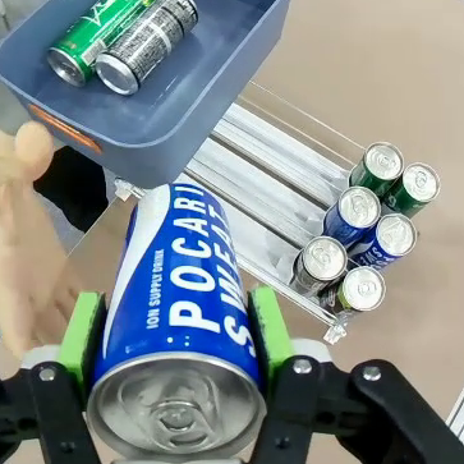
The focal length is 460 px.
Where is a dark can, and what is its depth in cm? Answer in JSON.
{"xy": [152, 37], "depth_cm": 45.9}
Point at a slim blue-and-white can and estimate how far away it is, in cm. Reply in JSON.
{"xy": [178, 380], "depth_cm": 10.6}
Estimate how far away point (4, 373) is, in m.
0.58
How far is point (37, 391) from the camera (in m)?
0.09
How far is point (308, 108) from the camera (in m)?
0.73
